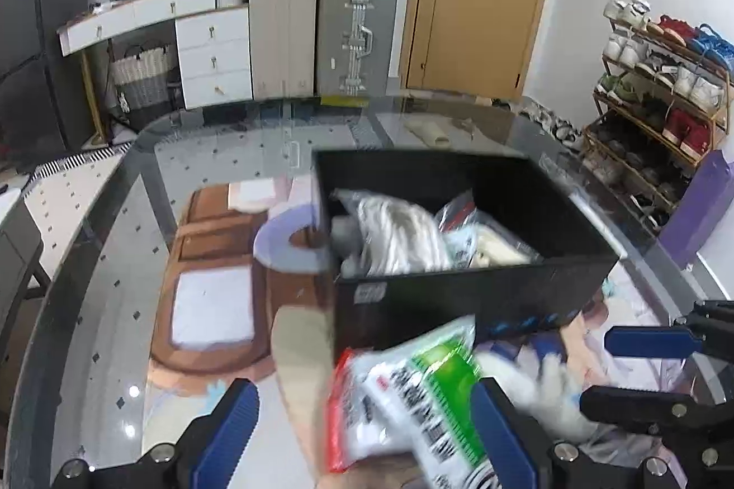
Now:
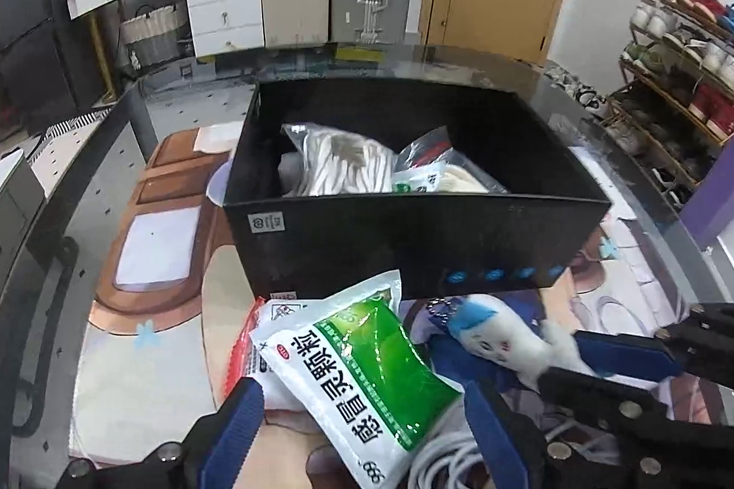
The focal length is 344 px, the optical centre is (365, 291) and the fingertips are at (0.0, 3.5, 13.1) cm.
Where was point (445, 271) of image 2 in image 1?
[494, 323]
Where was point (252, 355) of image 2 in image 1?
[351, 410]
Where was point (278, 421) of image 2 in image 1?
[369, 463]
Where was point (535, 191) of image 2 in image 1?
[556, 250]
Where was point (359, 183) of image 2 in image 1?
[418, 249]
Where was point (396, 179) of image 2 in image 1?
[445, 244]
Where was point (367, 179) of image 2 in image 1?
[426, 246]
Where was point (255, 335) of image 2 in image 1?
[356, 392]
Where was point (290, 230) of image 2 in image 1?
[386, 298]
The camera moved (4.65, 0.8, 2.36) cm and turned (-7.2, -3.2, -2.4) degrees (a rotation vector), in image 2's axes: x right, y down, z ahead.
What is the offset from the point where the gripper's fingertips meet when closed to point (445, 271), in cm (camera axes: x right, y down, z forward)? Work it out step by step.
Same point in image 1: (494, 323)
Lens distortion: too large to triangulate
Estimated depth ≈ 16.4 cm
Right of the camera = (x - centre x) × depth / focal length = (445 - 365) × 16.4 / 344 = 3.8 cm
Down from the camera = (y - centre y) × depth / focal length = (271 - 291) × 16.4 / 344 = -1.0 cm
From the fingertips = (right, down, depth) - fingertips = (3.8, -1.0, 16.4) - (0.0, 3.5, 13.1) = (3.8, -4.5, 3.3) cm
Would closing now pinch that exact spot? no
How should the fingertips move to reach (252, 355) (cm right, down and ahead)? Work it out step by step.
Same point in image 1: (351, 410)
Lens distortion: small
With the camera's turn undone = (351, 410) rotated by (7.2, 3.2, 2.4) degrees = (366, 363)
Disparity in x = 366 - 252 = 114 px
Pixels from centre = 366 - 365 = 1 px
Depth = (focal length × move right - pixels from centre × move ahead) / disparity = (344 × 4.65 - 1 × 2.36) / 114 = (1599.6 - 2.36) / 114 = 1597.24 / 114 = 14.0 cm
Right of the camera ≈ -4.8 cm
Down from the camera ≈ 2.8 cm
From the fingertips = (right, down, depth) - fingertips = (-4.8, 2.8, 14.0) - (0.0, 3.5, 13.1) = (-4.8, -0.7, 0.9) cm
Would closing now pinch that exact spot? maybe
